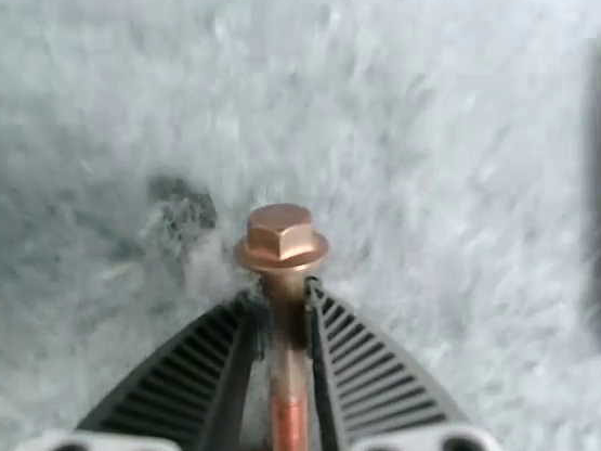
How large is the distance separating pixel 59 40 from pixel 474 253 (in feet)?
0.64

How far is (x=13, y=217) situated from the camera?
0.15 m

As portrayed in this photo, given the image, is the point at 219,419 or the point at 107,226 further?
the point at 107,226

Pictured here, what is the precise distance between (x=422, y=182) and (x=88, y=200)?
0.14 metres

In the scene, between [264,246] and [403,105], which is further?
[403,105]

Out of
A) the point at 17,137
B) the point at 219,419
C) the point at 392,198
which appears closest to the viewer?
the point at 219,419

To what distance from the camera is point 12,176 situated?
0.16m

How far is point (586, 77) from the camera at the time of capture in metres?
0.29

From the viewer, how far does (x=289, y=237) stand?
0.12 m

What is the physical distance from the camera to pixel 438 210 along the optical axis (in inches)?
8.99

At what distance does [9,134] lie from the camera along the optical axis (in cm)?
15.7

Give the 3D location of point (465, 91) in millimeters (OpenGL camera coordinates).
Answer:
(82, 67, -248)

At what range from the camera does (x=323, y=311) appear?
0.12 meters

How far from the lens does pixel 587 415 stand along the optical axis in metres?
0.25

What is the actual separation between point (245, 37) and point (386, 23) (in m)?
0.07

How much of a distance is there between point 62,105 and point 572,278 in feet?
0.82

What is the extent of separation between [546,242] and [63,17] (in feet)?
0.79

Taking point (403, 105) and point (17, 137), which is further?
point (403, 105)

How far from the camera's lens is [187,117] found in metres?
0.18

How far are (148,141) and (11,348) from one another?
0.08 m

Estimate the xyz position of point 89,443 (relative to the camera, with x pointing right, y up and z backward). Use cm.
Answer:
(-3.2, -3.3, -7.2)

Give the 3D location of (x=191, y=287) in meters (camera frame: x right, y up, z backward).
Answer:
(-0.039, -0.022, -0.174)

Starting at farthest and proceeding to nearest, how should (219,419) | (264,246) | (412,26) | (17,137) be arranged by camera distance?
(412,26) → (17,137) → (264,246) → (219,419)
